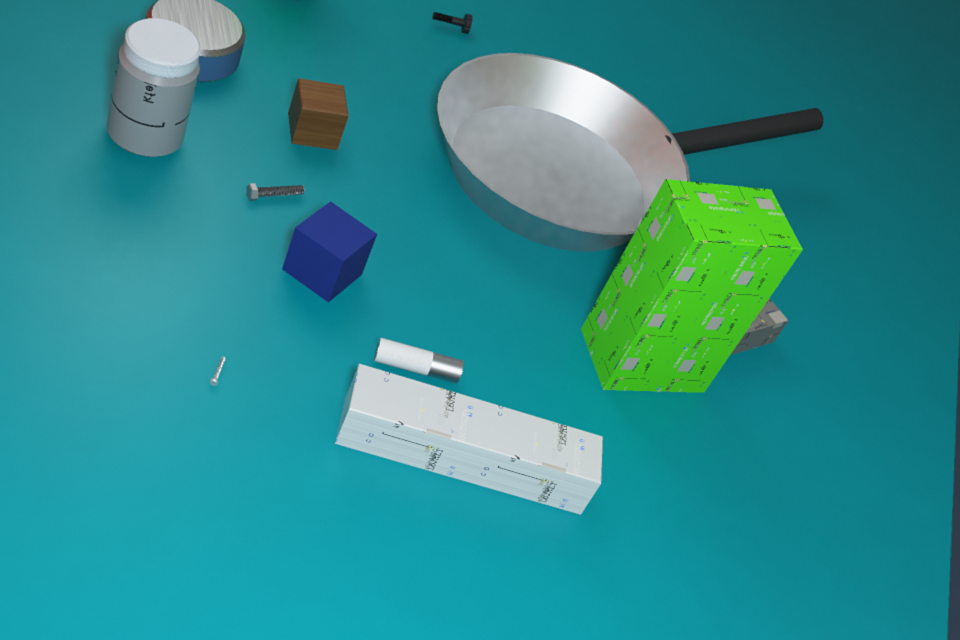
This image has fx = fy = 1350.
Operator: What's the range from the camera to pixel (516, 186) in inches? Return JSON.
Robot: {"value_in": 47.1}
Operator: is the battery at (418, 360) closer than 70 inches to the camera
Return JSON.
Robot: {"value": true}
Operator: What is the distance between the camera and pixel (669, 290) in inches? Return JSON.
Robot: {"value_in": 38.8}
